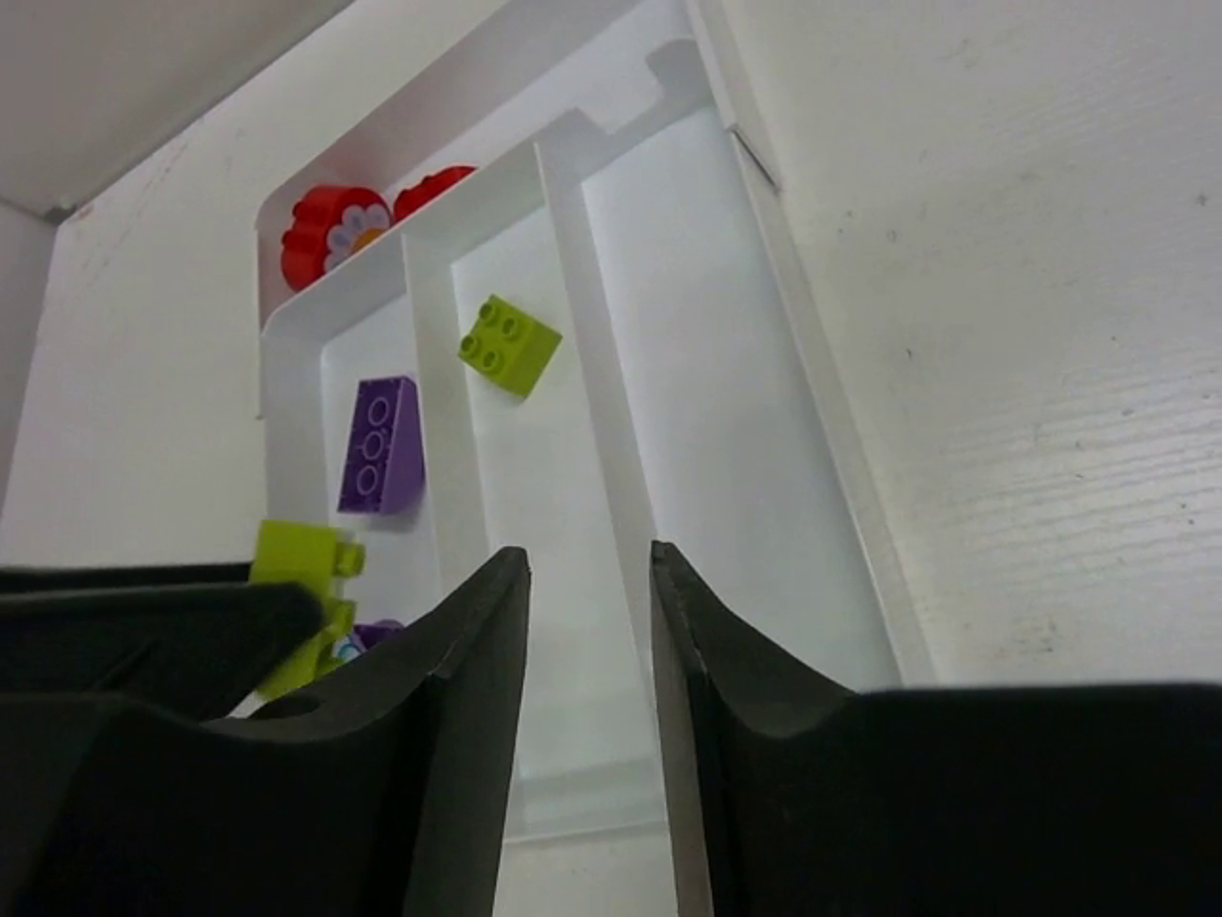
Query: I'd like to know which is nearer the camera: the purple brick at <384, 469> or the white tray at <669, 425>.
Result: The white tray
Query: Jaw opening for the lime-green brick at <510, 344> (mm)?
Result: 35 mm
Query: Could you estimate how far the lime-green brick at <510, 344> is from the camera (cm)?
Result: 31.2 cm
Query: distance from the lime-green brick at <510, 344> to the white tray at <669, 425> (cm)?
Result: 7.7 cm
